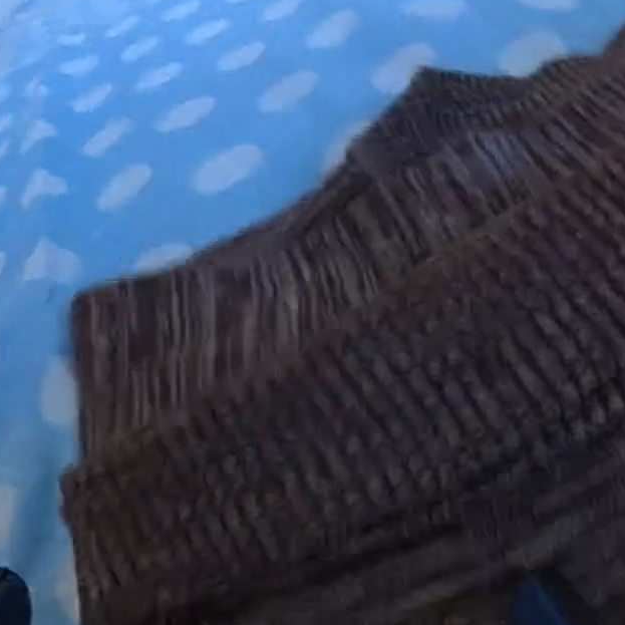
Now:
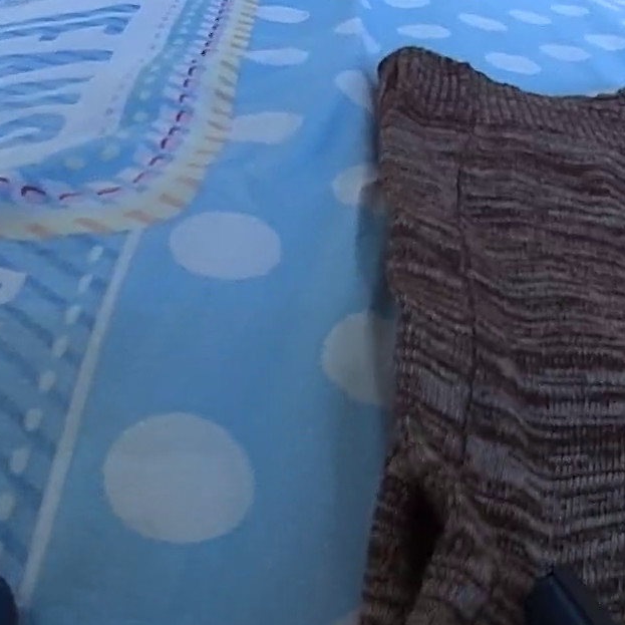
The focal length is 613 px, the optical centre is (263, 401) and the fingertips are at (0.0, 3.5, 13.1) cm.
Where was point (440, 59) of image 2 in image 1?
[114, 294]
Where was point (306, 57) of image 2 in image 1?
out of view
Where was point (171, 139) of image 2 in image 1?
out of view
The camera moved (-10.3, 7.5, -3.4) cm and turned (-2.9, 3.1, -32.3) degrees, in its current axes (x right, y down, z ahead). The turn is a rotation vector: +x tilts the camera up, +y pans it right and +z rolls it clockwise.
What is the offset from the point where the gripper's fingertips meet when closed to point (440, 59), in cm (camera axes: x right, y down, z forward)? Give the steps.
Match in image 1: (114, 294)
Lens distortion: too large to triangulate
Estimated depth ~ 21.9 cm
Right of the camera ~ 7.4 cm
Down from the camera ~ -14.3 cm
From the fingertips = (right, down, depth) - fingertips = (7.4, -14.3, 21.9) - (0.0, 3.5, 13.1) = (7.4, -17.8, 8.8) cm
Between the fingers? no
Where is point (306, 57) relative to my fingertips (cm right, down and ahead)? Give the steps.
Match in image 1: out of view, so can't triangulate
Estimated depth ~ 24.9 cm
Right of the camera ~ 2.0 cm
Down from the camera ~ -15.8 cm
From the fingertips = (right, down, depth) - fingertips = (2.0, -15.8, 24.9) - (0.0, 3.5, 13.1) = (2.0, -19.3, 11.8) cm
Between the fingers? no
